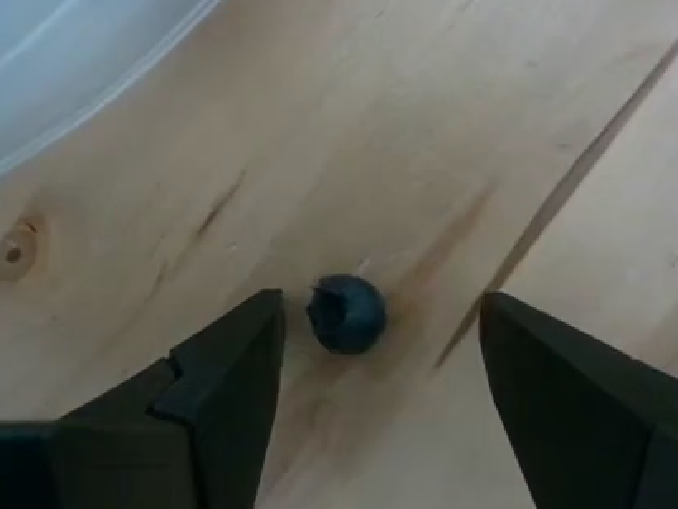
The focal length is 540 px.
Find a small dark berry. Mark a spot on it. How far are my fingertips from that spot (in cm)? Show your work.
Where the fingertips would meet: at (383, 314), depth ≈ 11.0 cm
Small dark berry: at (346, 314), depth ≈ 10.7 cm
Forward = object depth - fingertip depth = 10.7 - 11.0 = -0.3 cm
Right of the fingertips ≈ -0.8 cm
Down from the fingertips ≈ 0.0 cm
Straight-line distance = √(forward² + right² + down²) = √((-0.3)² + (-0.8)² + 0.0²) = 0.9 cm
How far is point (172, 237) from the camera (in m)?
0.11
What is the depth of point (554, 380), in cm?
7.6
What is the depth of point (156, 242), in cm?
11.0
